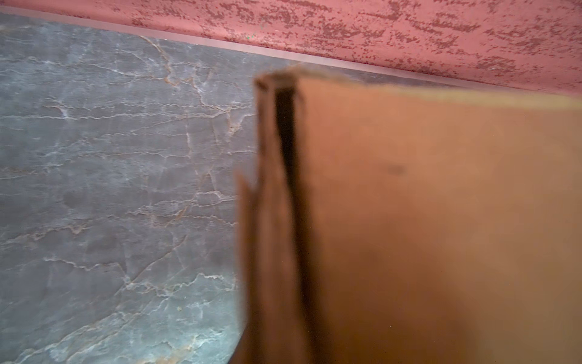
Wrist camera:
[request] Depth to pixel column 520, row 40, please. A rough figure will do.
[reply] 22 cm.
[request] distance camera pixel column 203, row 338
A rough figure will do.
[reply] 14 cm.
[request] Is it the case that pixel column 232, row 152 lies farther from the camera than pixel column 164, row 315?
[reply] Yep.
[request] which is nearer, pixel column 230, row 79 or pixel column 132, row 302
[reply] Pixel column 132, row 302.
[request] Find the depth of pixel column 231, row 231. A rough figure will do.
[reply] 16 cm.
